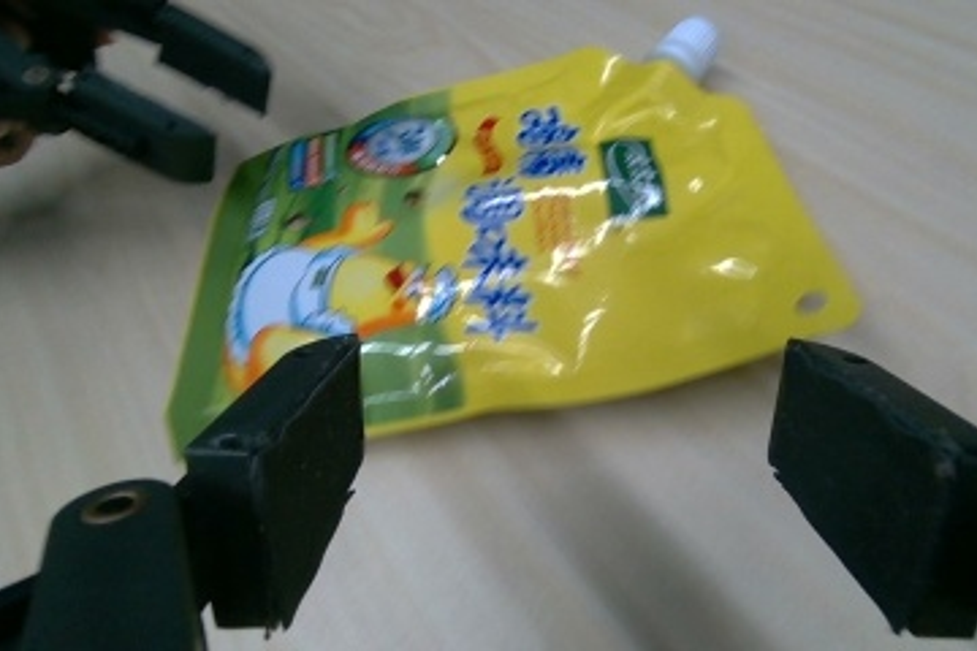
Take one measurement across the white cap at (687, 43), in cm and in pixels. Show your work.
Real span ≈ 2.0 cm
Opposite edges: (669, 35), (716, 56)
Apparent span = √((716 − 669)² + (56 − 35)²) = 51 px
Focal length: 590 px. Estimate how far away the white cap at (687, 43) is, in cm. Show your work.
Depth = focal length × real span / apparent span = 590 × 2.0 / 51 = 23.1 cm
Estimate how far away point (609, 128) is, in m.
0.21
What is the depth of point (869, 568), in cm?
7.6
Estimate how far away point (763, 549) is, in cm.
14.2
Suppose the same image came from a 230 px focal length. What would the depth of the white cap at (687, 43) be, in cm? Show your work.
Depth = focal length × real span / apparent span = 230 × 2.0 / 51 = 9.0 cm
